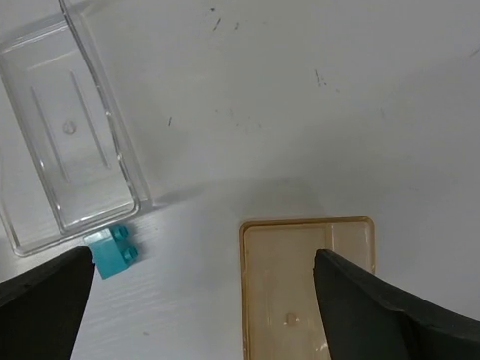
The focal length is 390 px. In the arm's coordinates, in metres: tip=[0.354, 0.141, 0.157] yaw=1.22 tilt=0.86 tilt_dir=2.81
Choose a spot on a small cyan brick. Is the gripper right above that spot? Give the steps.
Small cyan brick: at (114, 253)
Where the gripper would land: (215, 231)
Gap right in the image ≈ -0.065 m
Gap up in the image ≈ -0.013 m
Image right, in the arm's axes = (cos(yaw), sin(yaw)) = (cos(1.22), sin(1.22)) = (0.344, 0.939)
Image up, in the arm's axes = (-sin(yaw), cos(yaw)) = (-0.939, 0.344)
Move = gap right × image right + gap up × image up = -0.065 × (0.344, 0.939) + (-0.013) × (-0.939, 0.344) = (-0.010, -0.066) m
Goal = tip + move = (0.354, 0.141) + (-0.010, -0.066) = (0.344, 0.075) m
Length of the move = √((-0.010)² + (-0.066)²) = 0.067 m
Lined up (within 0.02 m)? 0.067 ≥ 0.02, so no
